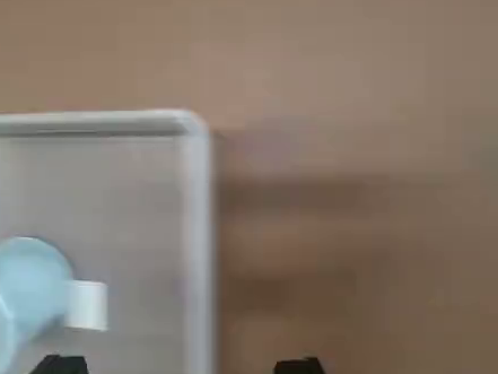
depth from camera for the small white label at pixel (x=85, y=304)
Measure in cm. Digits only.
39.1
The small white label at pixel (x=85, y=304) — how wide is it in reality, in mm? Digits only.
37
